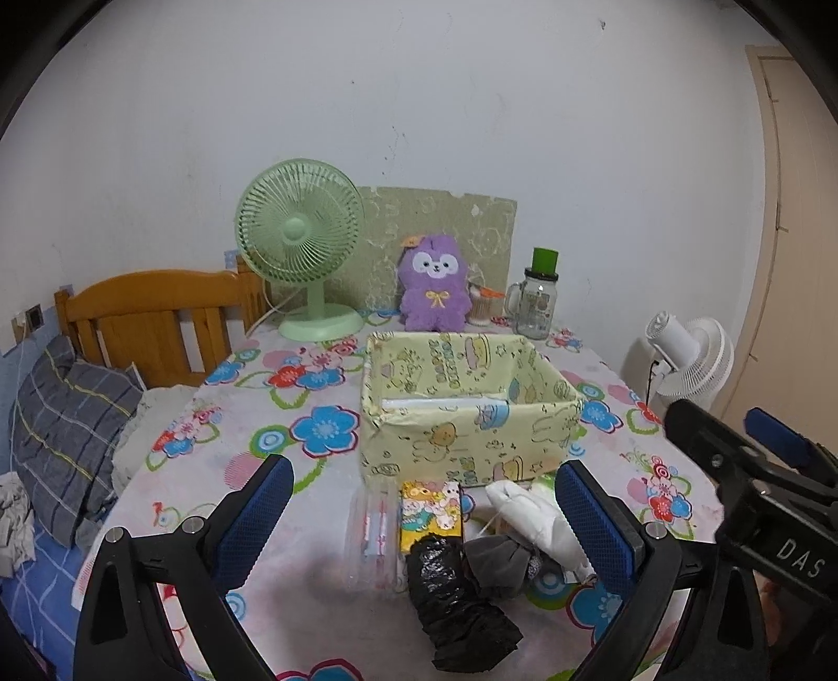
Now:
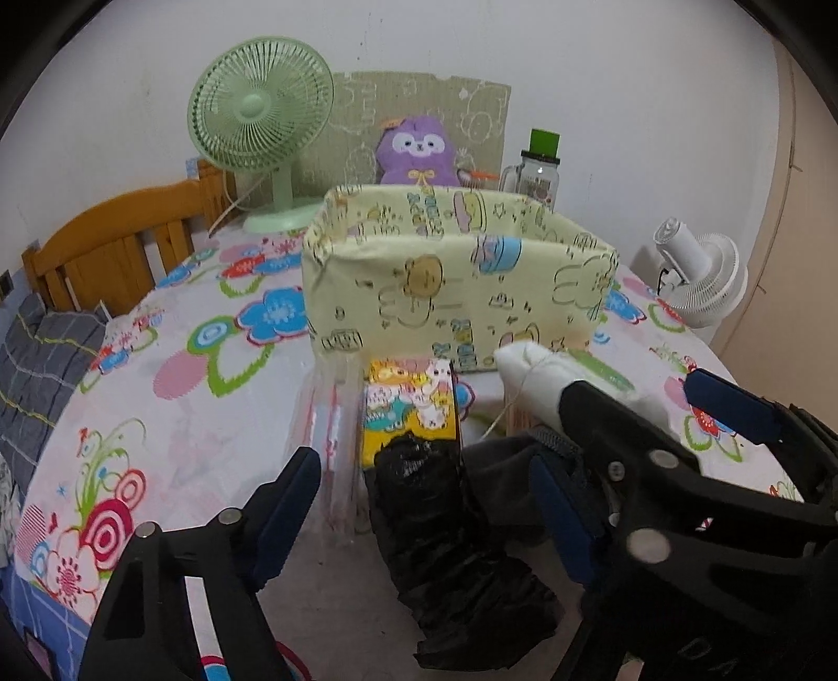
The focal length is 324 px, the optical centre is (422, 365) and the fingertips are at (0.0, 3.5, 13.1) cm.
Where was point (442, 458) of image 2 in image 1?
[452, 549]
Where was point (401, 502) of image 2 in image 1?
[426, 574]
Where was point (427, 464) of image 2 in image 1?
[443, 552]
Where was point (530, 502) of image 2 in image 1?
[506, 572]
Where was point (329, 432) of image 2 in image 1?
[380, 531]
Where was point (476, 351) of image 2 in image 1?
[477, 474]
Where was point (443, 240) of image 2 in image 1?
[457, 411]
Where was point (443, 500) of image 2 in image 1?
[452, 573]
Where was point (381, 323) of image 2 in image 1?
[413, 460]
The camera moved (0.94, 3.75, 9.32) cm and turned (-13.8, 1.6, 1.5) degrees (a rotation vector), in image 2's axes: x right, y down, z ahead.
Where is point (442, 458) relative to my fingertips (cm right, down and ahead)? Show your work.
Same point in image 1: (452, 549)
Lens distortion: too large to triangulate
Estimated depth: about 13.0 cm
Right of the camera: about 0.8 cm
Down from the camera: about 3.9 cm
Offset = (right, down, depth) - fingertips = (0.8, 3.9, 13.0) - (0.0, 3.5, 13.1) = (0.8, 0.4, -0.1) cm
Between the fingers? yes
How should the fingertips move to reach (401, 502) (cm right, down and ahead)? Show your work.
Same point in image 1: (426, 574)
Lens distortion: too large to triangulate
Estimated depth: about 11.8 cm
Right of the camera: about -0.8 cm
Down from the camera: about 5.3 cm
Offset = (right, down, depth) - fingertips = (-0.8, 5.3, 11.8) - (0.0, 3.5, 13.1) = (-0.8, 1.8, -1.3) cm
Between the fingers? maybe
